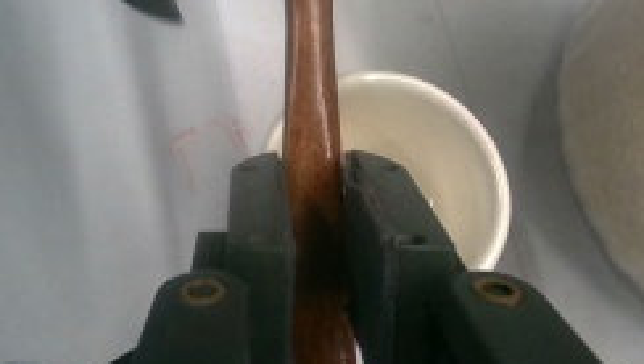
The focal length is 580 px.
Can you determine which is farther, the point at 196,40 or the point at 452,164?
the point at 196,40

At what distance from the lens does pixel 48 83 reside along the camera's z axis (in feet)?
0.67

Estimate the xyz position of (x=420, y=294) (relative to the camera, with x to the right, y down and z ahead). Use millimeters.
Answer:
(12, 14, 75)

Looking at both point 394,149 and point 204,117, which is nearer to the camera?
point 394,149

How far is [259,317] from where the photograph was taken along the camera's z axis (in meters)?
0.07

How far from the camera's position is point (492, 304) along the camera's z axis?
0.07 meters

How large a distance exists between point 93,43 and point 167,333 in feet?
0.59

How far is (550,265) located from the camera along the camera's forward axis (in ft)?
0.72

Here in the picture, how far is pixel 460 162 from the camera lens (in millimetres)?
160

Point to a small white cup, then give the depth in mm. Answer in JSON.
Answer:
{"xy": [423, 156], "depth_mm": 174}

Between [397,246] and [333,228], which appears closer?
[397,246]

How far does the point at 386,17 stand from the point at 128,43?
0.344 feet

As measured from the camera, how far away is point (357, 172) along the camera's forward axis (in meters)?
0.09

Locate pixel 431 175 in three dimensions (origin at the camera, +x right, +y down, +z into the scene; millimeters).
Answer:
(32, -2, 175)

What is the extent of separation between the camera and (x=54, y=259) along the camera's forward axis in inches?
7.40

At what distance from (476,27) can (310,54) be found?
0.17 m

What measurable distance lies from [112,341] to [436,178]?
0.12 meters

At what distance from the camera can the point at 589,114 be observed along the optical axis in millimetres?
194

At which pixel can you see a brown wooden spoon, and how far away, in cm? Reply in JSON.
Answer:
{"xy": [312, 22], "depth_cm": 9.8}
